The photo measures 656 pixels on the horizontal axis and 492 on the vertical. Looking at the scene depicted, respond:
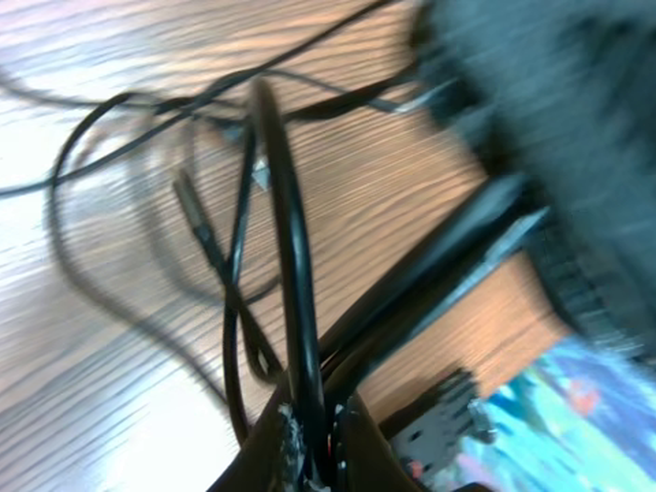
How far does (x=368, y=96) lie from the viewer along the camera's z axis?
39.2cm

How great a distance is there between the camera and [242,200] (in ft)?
1.13

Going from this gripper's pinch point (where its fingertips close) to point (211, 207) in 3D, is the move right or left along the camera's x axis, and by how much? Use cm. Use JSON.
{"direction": "left", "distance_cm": 8.7}

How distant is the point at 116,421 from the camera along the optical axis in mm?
316

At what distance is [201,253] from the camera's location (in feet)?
1.10

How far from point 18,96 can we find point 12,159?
0.04 metres

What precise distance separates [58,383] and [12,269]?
0.08 meters

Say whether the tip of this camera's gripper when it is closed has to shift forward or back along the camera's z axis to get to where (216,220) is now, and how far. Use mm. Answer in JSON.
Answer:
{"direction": "forward", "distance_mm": 242}

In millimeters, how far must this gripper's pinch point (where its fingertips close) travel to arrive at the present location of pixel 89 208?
261

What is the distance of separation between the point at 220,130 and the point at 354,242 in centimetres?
14.9

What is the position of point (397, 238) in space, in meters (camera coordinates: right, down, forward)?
(0.065, -0.007, 0.422)

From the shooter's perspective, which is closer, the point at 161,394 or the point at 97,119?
the point at 97,119

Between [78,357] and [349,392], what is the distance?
0.28 meters

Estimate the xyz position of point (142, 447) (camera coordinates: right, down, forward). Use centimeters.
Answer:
(-13.8, 15.0, 32.7)

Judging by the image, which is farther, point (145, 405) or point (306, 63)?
point (306, 63)

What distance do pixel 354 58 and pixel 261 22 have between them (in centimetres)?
8.5

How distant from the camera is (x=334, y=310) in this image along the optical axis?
1.298 ft

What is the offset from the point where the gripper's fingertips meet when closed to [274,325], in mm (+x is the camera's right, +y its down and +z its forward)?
(-44, 32, 273)

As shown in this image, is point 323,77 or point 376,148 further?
point 376,148

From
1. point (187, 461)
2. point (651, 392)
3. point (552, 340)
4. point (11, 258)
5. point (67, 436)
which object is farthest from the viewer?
point (651, 392)

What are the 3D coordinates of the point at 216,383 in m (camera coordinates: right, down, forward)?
(-0.088, 0.109, 0.350)

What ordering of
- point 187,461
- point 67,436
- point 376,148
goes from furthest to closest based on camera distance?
point 376,148 > point 187,461 > point 67,436

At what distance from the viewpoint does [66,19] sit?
278 millimetres

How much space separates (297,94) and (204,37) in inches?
3.18

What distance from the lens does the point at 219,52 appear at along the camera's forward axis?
32.6cm

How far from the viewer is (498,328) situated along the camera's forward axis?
50.4 centimetres

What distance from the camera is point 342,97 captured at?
0.38m
